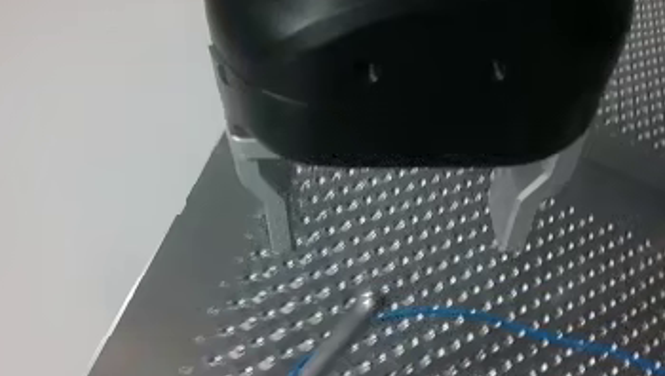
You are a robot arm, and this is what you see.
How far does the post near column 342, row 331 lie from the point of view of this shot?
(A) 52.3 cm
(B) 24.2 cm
B
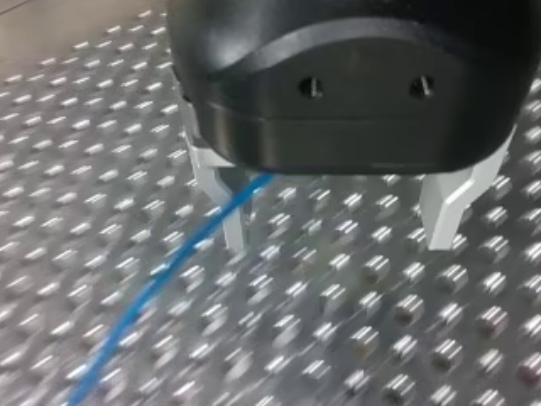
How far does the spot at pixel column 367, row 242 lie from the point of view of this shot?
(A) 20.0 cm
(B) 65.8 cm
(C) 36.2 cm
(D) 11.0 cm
A
